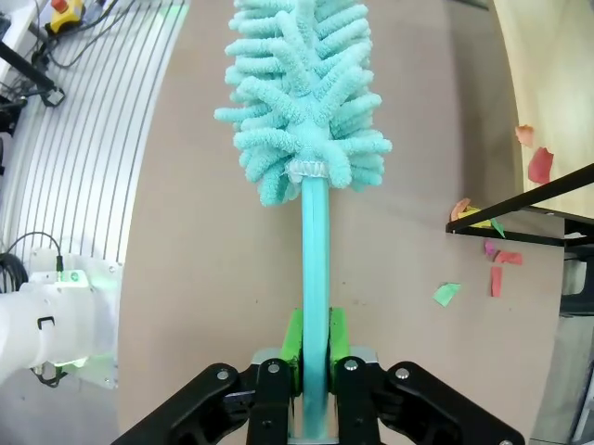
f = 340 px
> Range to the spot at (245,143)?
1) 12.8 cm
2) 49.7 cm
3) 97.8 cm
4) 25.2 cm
1)
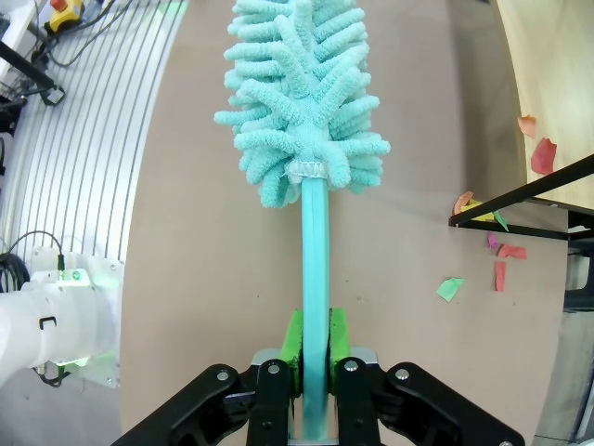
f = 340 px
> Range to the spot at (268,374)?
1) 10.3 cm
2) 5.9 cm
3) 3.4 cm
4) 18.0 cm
1)
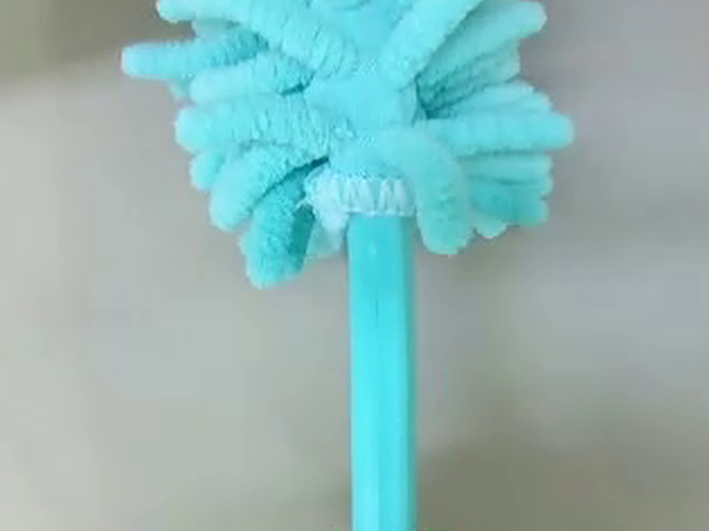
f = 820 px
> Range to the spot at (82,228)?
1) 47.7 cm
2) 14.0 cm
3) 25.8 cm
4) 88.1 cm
3)
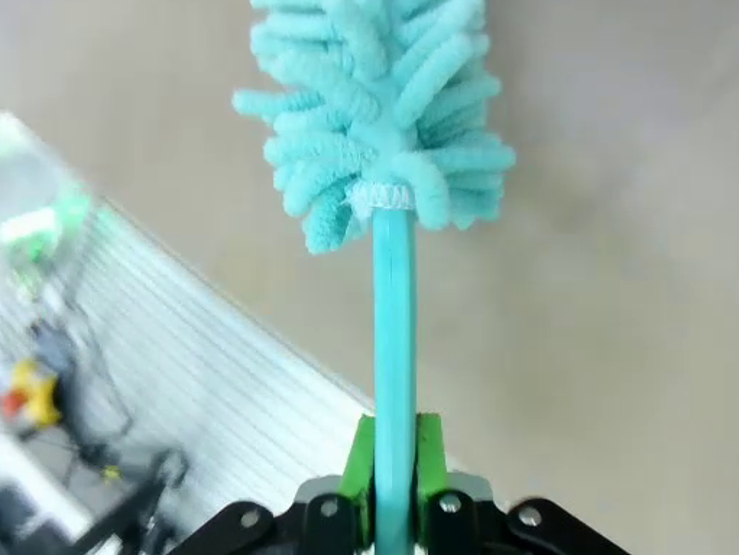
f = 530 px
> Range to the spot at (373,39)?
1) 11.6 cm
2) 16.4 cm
1)
